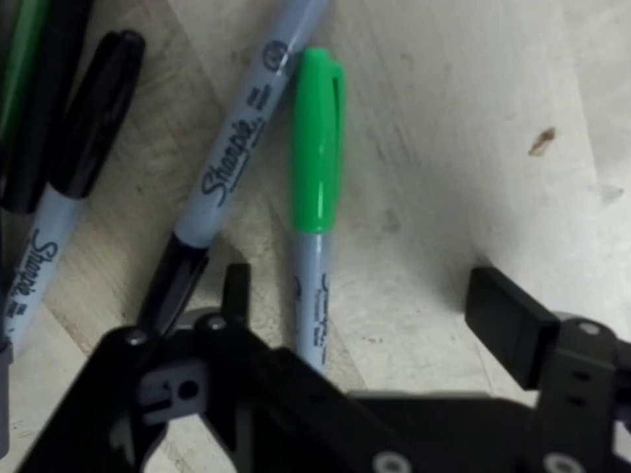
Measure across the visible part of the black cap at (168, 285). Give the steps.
Physical size ~ 1.4 cm
Opposite edges: (152, 279), (191, 295)
Size in pixels = sqrt((191 - 152)**2 + (295 - 279)**2) = 42 px
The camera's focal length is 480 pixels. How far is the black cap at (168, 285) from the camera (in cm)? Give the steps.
Depth = focal length * physical size / size in pixels = 480 * 1.4 / 42 = 16.0 cm
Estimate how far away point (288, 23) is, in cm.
12.1
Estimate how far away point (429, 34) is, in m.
0.128
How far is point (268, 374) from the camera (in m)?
0.092
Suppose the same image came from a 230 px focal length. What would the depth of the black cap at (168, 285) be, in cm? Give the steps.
Depth = focal length * physical size / size in pixels = 230 * 1.4 / 42 = 7.7 cm
